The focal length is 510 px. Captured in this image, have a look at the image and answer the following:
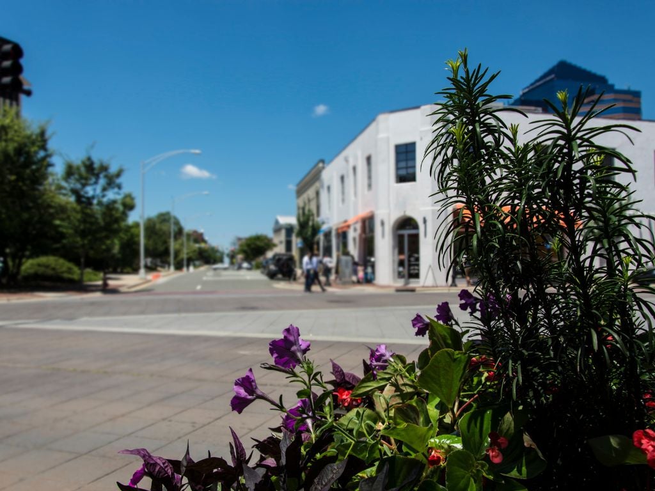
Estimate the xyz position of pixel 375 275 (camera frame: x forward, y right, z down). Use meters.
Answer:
(27.62, 2.61, 1.61)

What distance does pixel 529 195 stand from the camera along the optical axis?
149 cm

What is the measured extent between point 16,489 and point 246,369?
3149mm

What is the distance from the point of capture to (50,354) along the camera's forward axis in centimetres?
765

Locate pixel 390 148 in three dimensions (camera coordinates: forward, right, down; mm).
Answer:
(25172, 3103, -4804)

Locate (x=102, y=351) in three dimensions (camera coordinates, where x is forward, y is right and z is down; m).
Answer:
(7.78, -3.42, 1.61)

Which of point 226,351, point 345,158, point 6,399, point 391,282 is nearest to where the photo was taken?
point 6,399

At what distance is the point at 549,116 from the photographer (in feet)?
5.64

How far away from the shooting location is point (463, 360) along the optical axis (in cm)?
165

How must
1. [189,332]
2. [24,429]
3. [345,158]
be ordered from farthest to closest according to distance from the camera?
1. [345,158]
2. [189,332]
3. [24,429]

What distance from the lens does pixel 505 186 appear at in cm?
154

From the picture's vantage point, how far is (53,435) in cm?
408

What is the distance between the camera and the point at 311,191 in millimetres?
49969

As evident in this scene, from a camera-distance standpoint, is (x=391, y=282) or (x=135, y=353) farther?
(x=391, y=282)

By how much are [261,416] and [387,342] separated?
3169 millimetres

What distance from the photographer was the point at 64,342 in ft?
28.7

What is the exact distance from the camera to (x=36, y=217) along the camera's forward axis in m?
23.7

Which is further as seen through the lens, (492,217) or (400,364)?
(400,364)

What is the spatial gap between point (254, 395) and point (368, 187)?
91.8 ft

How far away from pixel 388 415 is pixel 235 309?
1304 cm

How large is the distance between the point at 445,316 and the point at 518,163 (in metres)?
0.84

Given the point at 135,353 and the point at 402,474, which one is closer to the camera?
the point at 402,474

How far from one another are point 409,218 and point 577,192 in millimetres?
22170
